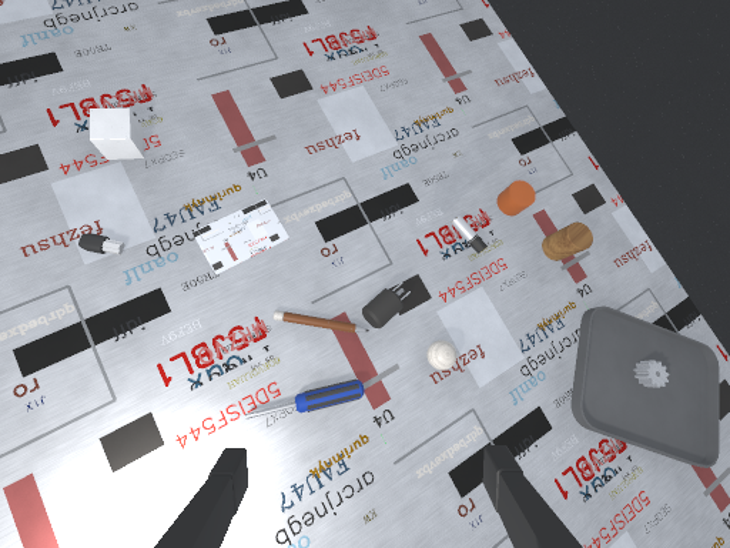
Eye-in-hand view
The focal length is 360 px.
**Question:** I want to know how far the battery at x=469, y=234 is from the camera. Roughly is fine.
**Answer:** Approximately 43cm

**Question:** What's the distance from my viewpoint to the surface at x=223, y=371? Roughly is fine.
**Answer:** Approximately 35cm

**Question:** camera to the surface at x=311, y=230 longer than camera to the screwdriver at x=320, y=398? Reply YES or NO.
**Answer:** YES

**Question:** What's the z-distance of the ball at x=441, y=354 from the camera? Roughly is fine.
**Answer:** Approximately 37cm

**Question:** What's the z-distance of the plug at x=384, y=307 from the camera? Roughly is fine.
**Answer:** Approximately 36cm

**Question:** ok so the surface at x=0, y=221 and the surface at x=719, y=36, which one is further away from the camera in this shot
**Answer:** The surface at x=719, y=36

**Question:** Please report the distance between the lens and the pen at x=317, y=321. Roughly is fine.
**Answer:** Approximately 37cm

